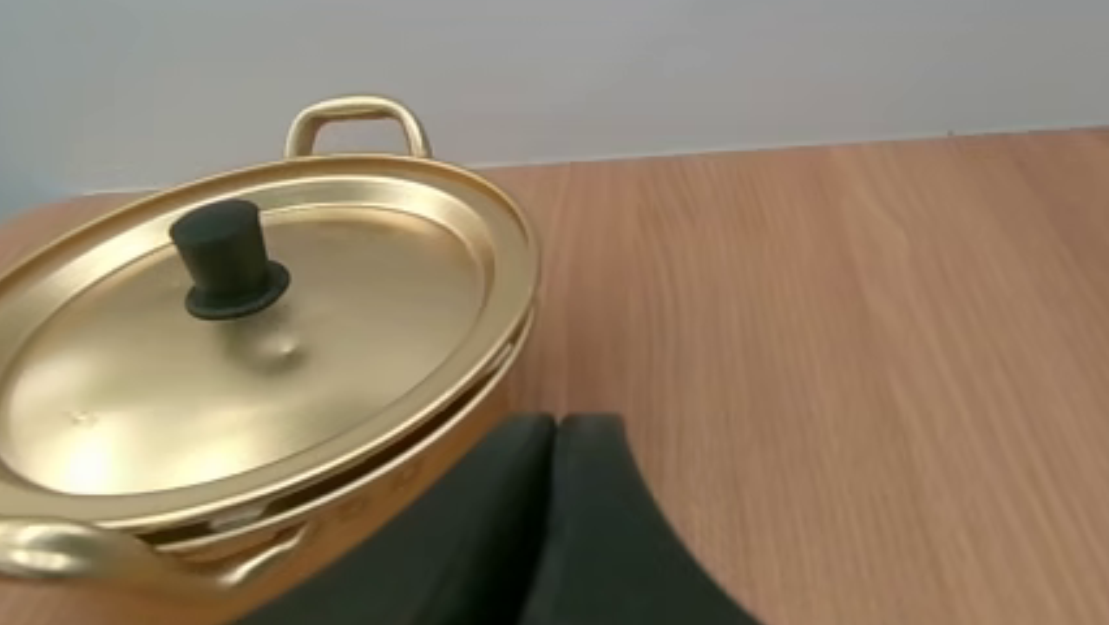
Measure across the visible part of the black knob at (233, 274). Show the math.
Real size: about 3.1 cm
Edges: (217, 201), (243, 315)
Apparent size = sqrt((243 - 217)^2 + (315 - 201)^2) = 117 px
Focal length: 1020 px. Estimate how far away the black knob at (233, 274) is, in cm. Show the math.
Depth = focal length * real size / apparent size = 1020 * 3.1 / 117 = 27.0 cm
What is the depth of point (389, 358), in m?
0.26
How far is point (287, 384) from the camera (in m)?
0.25
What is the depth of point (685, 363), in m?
0.36
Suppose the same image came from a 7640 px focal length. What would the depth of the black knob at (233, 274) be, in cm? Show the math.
Depth = focal length * real size / apparent size = 7640 * 3.1 / 117 = 202.4 cm
